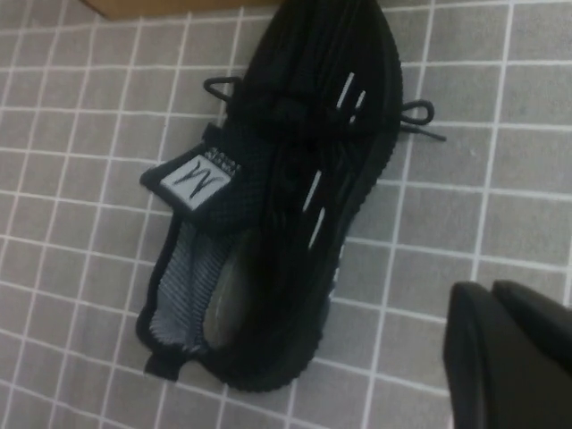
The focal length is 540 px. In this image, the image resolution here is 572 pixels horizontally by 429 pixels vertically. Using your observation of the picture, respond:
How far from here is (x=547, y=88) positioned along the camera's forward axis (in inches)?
12.37

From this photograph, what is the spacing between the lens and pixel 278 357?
1.067 ft

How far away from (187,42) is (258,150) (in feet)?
0.47

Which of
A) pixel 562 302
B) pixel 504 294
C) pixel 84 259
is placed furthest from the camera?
pixel 84 259

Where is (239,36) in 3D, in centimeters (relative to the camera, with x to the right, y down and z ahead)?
(-2.9, -14.1, 41.2)

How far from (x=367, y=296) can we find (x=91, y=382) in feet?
0.73

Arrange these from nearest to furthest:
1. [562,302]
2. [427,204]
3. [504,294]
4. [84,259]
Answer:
1. [504,294]
2. [562,302]
3. [427,204]
4. [84,259]

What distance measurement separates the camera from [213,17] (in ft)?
1.40

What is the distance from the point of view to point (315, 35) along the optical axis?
0.34 meters

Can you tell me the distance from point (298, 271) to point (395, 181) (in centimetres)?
8.5

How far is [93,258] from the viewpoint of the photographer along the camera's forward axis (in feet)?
1.41

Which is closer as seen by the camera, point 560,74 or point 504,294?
point 504,294

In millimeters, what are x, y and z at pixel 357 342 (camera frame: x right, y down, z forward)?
(49, 75, 332)

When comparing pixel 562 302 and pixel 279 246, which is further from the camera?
pixel 279 246

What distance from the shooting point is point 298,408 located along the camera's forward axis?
0.34 meters

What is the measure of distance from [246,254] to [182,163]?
0.09m

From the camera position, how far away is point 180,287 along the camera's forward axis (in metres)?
0.33

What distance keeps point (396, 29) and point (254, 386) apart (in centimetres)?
25.1

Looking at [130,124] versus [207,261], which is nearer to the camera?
[207,261]

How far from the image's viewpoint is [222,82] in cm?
41.0

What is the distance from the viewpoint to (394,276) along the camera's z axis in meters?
0.33

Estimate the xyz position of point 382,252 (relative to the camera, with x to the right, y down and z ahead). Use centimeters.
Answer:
(6.5, 2.0, 33.6)

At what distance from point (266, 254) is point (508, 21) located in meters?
0.21
